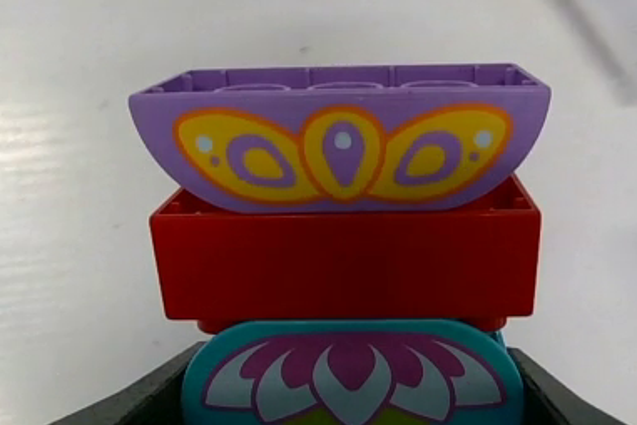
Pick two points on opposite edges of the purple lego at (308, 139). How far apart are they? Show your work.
True size ≈ 6.0 cm
Endpoints: (146, 142), (538, 135)
Size in pixels = √((538 − 146)² + (142 − 135)²) = 392 px
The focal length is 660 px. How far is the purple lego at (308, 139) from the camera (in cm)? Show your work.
Depth = focal length × true size ÷ size in pixels = 660 × 6.0 ÷ 392 = 10.1 cm
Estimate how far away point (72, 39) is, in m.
0.255
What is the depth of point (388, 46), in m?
0.305
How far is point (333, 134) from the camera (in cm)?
9.8
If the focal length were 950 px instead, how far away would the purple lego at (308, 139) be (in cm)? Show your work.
Depth = focal length × true size ÷ size in pixels = 950 × 6.0 ÷ 392 = 14.5 cm
